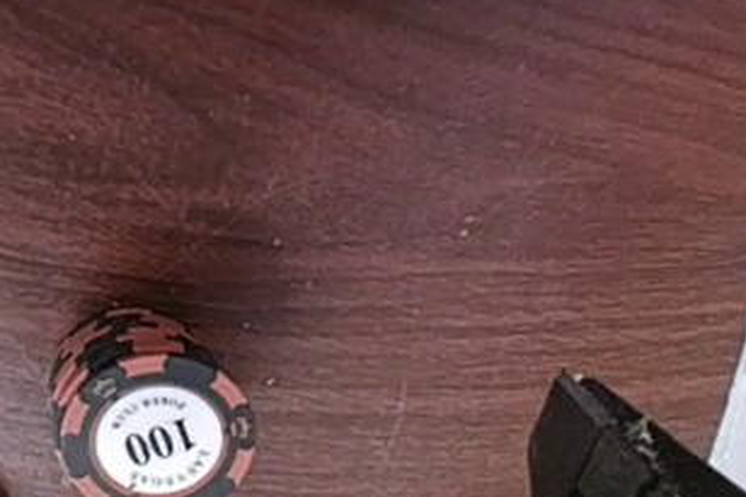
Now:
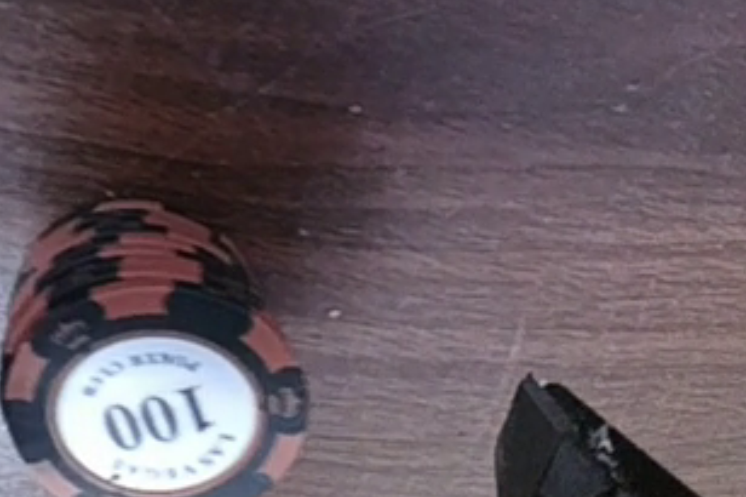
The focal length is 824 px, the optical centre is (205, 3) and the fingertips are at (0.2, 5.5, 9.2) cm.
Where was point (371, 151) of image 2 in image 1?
[289, 270]
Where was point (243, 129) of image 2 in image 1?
[202, 258]
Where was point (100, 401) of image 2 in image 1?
[123, 431]
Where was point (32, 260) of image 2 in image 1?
[67, 349]
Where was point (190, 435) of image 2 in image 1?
[181, 452]
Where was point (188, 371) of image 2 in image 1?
[178, 409]
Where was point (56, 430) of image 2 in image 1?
[94, 453]
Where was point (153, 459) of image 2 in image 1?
[157, 471]
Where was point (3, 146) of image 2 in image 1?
[43, 275]
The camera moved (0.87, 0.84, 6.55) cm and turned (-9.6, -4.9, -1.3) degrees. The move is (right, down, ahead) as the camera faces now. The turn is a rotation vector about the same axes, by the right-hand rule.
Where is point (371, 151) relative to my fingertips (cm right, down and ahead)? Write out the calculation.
Same point in image 1: (289, 270)
Lens distortion: too large to triangulate
Estimated depth ~ 12.5 cm
Right of the camera = (x - centre x) * depth / focal length = (371 - 205) * 12.5 / 824 = 2.5 cm
Down from the camera = (y - centre y) * depth / focal length = (151 - 3) * 12.5 / 824 = 2.2 cm
Offset = (right, down, depth) - fingertips = (2.5, 2.2, 12.5) - (0.2, 5.5, 9.2) = (2.3, -3.3, 3.3) cm
Is that point where the fingertips would close? no
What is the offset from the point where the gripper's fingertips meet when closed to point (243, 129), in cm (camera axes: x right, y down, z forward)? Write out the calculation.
Same point in image 1: (202, 258)
Lens distortion: small
Without the rotation = (202, 258) rotated by (9.6, 4.9, 1.3) degrees = (268, 114)
Parallax in x = 268 - 243 = 25 px
Pixels from centre = 268 - 205 = 63 px
Depth = (focal length * move right - pixels from centre * move ahead) / parallax = (824 * 0.87 - 63 * 6.55) / 25 = (716.88 - 412.65) / 25 = 304.23 / 25 = 12.2 cm
Right of the camera = (x - centre x) * depth / focal length = (243 - 205) * 12.2 / 824 = 0.6 cm
Down from the camera = (y - centre y) * depth / focal length = (129 - 3) * 12.2 / 824 = 1.9 cm
Offset = (right, down, depth) - fingertips = (0.6, 1.9, 12.2) - (0.2, 5.5, 9.2) = (0.4, -3.6, 3.0) cm
Is that point where the fingertips would close? no
